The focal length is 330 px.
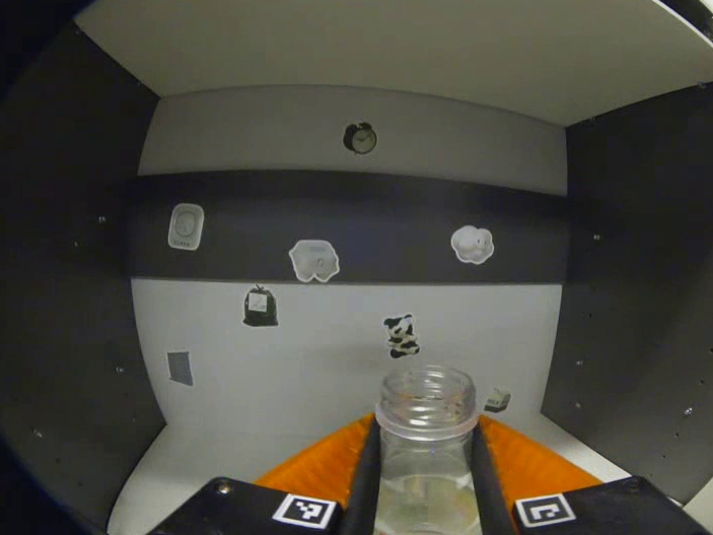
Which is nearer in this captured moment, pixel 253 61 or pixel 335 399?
pixel 253 61

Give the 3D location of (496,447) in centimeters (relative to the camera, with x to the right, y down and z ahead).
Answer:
(5.2, 8.3, 10.2)

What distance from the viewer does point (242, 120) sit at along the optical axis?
0.938 feet

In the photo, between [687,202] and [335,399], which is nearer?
[687,202]

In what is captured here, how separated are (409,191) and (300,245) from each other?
0.117 meters

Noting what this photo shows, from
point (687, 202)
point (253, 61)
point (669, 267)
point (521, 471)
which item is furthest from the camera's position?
point (253, 61)

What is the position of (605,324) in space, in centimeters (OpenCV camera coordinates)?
(24.5, 6.5, 24.9)

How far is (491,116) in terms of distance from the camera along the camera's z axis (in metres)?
0.306

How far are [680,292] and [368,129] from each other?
332mm

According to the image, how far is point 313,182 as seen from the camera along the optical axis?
29.4 centimetres

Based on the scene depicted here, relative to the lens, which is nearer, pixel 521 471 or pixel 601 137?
pixel 521 471

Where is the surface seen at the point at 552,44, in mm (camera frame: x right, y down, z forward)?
(134, -200, 157)

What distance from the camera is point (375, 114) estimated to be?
29.7cm

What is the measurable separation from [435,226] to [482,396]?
0.743 feet

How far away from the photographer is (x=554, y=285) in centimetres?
32.2

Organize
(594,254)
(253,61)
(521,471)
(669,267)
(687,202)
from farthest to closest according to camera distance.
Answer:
(594,254), (253,61), (669,267), (687,202), (521,471)

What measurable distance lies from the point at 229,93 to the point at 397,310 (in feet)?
1.028

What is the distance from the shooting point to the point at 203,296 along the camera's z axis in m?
0.291

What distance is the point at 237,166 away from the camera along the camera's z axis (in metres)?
0.288

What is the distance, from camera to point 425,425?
11.1cm

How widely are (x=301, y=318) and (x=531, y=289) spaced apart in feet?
0.810

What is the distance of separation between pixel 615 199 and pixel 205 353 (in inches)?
17.63

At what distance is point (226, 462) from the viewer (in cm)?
26.6
